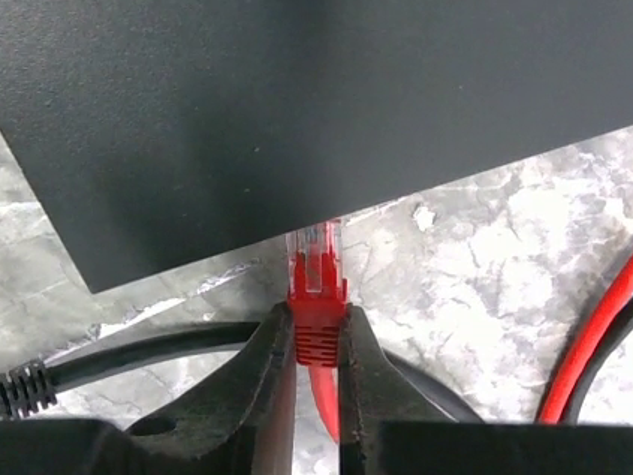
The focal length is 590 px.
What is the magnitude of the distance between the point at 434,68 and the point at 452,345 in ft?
0.313

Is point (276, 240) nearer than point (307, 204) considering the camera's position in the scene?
No

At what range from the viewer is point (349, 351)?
109 millimetres

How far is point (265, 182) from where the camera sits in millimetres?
110

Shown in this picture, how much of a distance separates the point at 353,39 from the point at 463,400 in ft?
0.423

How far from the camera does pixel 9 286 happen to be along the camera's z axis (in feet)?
0.452

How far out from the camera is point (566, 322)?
0.179 meters

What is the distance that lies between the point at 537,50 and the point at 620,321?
10.2 centimetres

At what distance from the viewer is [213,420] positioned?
78mm

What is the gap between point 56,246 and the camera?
135 millimetres

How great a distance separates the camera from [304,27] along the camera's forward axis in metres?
0.098

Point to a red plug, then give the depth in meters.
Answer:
(317, 283), 0.140 meters

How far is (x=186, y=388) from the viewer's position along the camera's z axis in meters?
0.163

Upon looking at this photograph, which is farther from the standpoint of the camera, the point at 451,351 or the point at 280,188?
the point at 451,351

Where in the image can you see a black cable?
(17, 390)

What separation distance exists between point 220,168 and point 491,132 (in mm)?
52

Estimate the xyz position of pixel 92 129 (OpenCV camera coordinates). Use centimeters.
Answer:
(-3.7, -1.8, 9.9)

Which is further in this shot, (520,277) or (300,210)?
(520,277)

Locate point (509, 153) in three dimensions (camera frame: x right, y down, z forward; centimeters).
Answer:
(3.9, -1.7, 11.6)
